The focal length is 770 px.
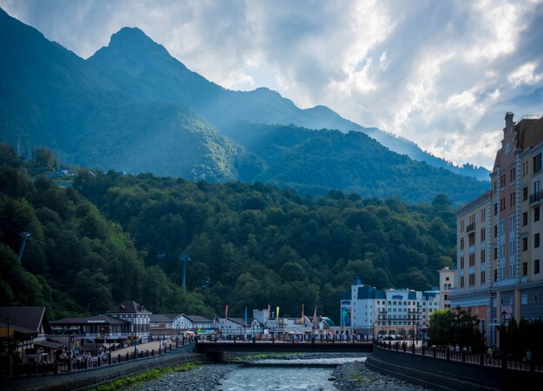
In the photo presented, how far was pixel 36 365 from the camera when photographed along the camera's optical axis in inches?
1914

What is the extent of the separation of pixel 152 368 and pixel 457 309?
29186mm

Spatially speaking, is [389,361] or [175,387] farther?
[389,361]

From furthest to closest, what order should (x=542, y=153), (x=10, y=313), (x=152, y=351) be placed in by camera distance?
(x=152, y=351) → (x=10, y=313) → (x=542, y=153)

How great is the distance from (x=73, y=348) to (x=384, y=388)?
32.0 meters

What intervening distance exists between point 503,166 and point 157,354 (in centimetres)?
3894

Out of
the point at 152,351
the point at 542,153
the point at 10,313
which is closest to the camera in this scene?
the point at 542,153

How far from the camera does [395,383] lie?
61.4 meters

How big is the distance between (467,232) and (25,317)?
4260cm

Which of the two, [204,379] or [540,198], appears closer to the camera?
[540,198]

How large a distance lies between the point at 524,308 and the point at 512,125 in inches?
590

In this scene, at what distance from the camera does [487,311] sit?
67312 millimetres

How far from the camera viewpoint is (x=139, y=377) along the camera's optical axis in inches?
2579

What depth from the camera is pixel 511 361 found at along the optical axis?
153ft

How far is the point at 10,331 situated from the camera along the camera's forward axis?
54.8 meters

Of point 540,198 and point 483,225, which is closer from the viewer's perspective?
point 540,198

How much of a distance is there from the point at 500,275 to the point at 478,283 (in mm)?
7840

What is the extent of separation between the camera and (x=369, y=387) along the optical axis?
6097 cm

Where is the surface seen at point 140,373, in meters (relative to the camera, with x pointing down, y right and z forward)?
(15.50, -11.45, 67.50)

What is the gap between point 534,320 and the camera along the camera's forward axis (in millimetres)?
48938

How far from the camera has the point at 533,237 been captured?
184 feet

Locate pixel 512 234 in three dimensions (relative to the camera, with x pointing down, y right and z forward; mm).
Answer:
(3086, 19029, 61219)

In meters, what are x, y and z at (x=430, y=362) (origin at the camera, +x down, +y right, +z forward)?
(12.27, 11.66, 56.75)
